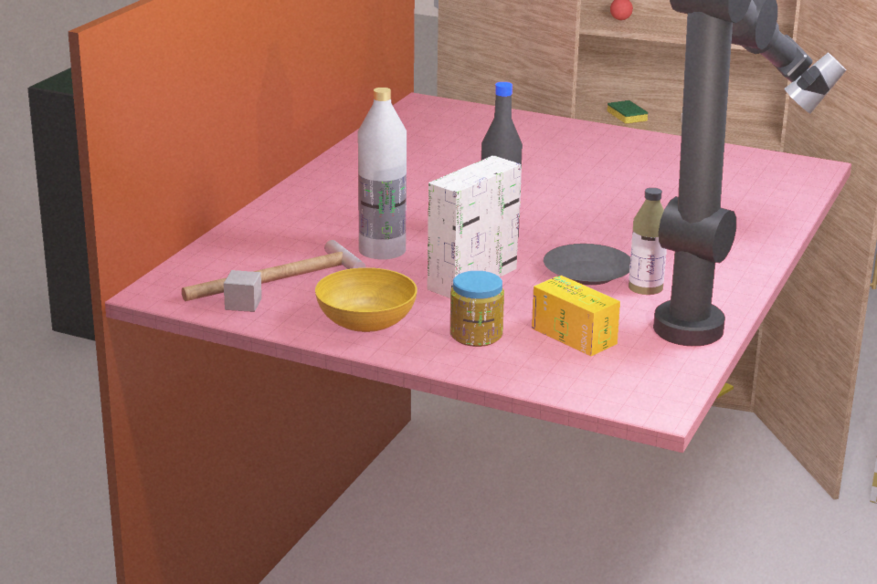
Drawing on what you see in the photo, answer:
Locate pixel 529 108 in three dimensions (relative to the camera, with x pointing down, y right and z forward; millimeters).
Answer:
(-449, 222, 3920)

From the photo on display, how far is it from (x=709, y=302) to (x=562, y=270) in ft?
1.109

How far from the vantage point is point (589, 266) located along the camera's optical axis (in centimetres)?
292.2

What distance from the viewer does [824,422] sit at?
388.5cm

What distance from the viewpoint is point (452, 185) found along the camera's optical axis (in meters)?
2.735

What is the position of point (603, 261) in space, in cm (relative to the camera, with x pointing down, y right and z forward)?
(-5.6, 30.2, 293.9)

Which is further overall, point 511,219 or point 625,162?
point 625,162

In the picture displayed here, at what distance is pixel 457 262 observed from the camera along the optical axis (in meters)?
2.771

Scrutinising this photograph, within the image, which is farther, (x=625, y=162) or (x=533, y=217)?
(x=625, y=162)

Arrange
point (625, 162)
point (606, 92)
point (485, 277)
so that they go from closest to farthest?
point (485, 277) < point (625, 162) < point (606, 92)

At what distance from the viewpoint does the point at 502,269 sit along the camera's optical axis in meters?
2.886

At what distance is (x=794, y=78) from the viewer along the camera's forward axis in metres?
2.825

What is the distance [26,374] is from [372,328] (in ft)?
6.645

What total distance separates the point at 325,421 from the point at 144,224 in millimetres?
997

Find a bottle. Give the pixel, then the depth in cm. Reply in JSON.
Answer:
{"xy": [382, 181], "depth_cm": 288.0}

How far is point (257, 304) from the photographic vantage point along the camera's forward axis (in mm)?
2759

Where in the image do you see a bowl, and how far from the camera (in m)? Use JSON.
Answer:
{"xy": [365, 297], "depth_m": 2.767}

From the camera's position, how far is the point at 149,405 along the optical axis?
2975 millimetres

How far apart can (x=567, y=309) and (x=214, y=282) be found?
625mm
